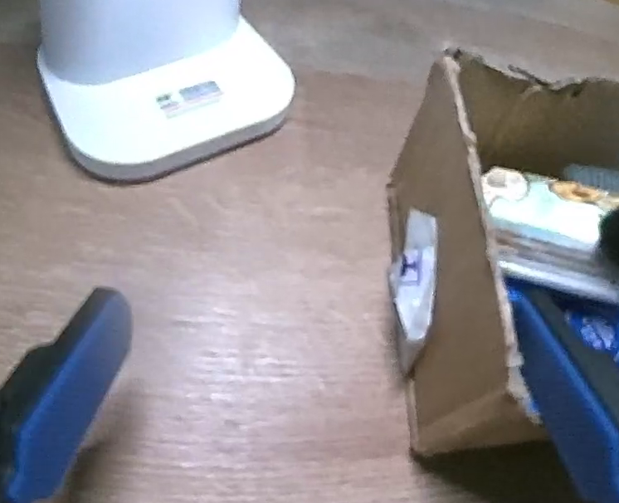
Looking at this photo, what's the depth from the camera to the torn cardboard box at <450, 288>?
13.7 centimeters.

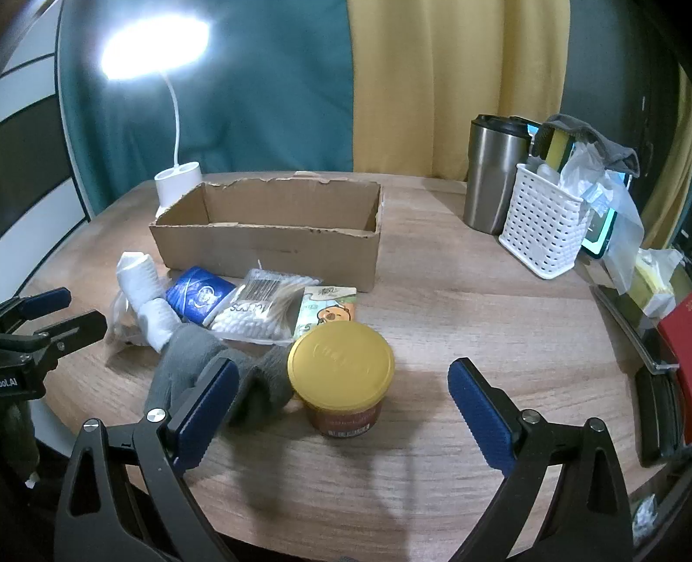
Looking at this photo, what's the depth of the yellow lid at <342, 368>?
13.4 centimeters.

